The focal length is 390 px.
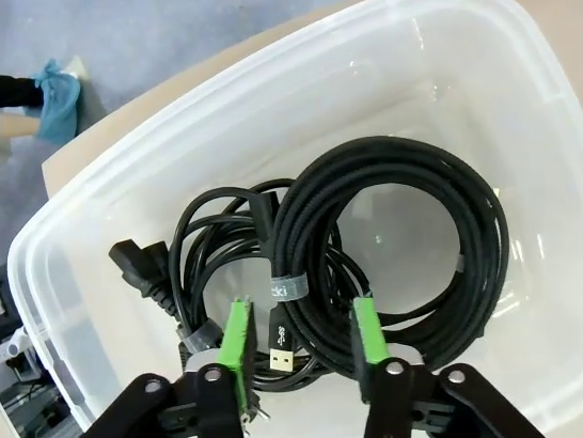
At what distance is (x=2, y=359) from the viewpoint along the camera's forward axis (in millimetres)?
876

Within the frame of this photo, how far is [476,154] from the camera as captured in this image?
22.7 cm

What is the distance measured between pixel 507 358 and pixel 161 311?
0.278 metres

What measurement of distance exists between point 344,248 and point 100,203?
0.534 feet

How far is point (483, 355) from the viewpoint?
25.4cm

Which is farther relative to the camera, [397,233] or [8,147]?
[8,147]

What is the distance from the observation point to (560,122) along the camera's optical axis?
4.93 inches

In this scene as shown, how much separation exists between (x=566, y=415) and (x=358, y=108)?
21.4 cm

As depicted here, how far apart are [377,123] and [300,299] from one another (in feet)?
0.402

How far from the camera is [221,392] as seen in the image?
0.094 m

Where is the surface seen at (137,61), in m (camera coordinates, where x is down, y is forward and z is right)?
(-0.583, 1.279, -0.575)

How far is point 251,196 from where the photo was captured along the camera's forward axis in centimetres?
22.0

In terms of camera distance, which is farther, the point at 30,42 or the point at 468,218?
the point at 30,42

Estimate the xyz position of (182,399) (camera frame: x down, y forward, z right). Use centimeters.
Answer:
(5.0, 9.8, -3.1)

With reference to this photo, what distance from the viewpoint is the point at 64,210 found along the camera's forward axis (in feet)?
0.648

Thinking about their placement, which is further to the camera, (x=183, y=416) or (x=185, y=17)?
(x=185, y=17)

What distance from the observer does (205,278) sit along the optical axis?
248 mm

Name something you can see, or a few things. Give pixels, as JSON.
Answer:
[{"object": "clear plastic bin", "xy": [562, 99]}]
